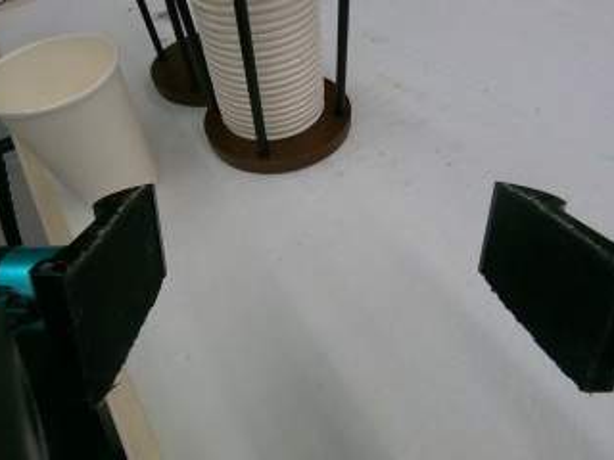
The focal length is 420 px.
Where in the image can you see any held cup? Not found
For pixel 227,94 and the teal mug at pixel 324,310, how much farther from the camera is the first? Not visible
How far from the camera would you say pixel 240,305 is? Around 218 millimetres
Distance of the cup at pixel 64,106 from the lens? Around 191 millimetres
